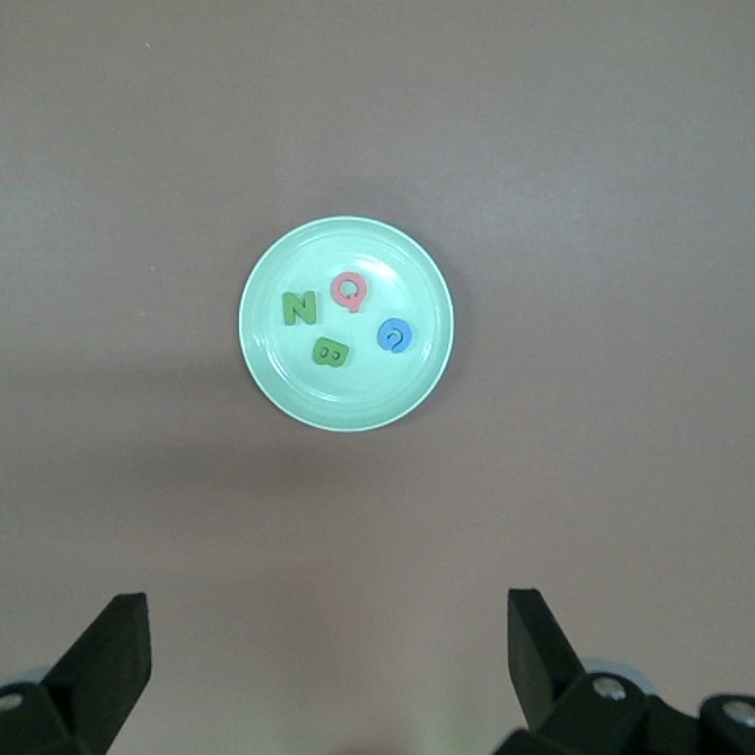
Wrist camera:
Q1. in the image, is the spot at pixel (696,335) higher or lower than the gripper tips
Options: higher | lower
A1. higher

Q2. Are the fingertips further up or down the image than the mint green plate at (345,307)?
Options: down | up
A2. down

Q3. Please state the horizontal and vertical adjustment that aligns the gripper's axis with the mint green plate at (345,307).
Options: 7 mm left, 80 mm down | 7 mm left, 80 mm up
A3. 7 mm left, 80 mm up

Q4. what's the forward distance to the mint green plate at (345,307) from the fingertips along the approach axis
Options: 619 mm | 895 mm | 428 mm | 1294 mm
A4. 428 mm

